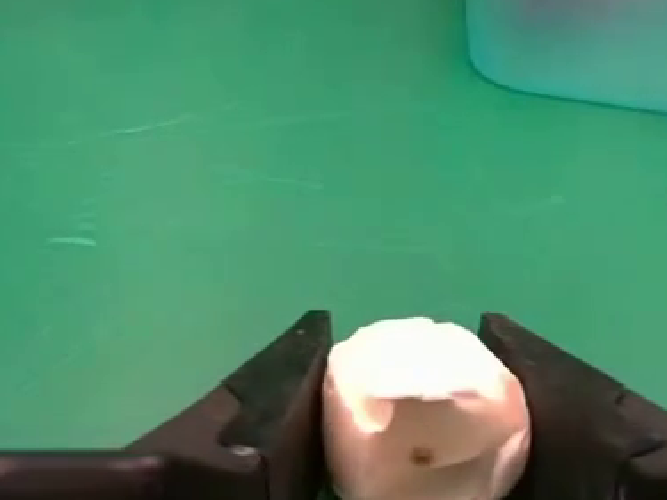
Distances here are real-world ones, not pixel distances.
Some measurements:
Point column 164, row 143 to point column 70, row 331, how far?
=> approx. 6.5 centimetres
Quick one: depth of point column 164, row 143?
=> approx. 16.1 centimetres
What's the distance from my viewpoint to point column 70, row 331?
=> approx. 11.5 centimetres
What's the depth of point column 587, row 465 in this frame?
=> approx. 6.8 centimetres
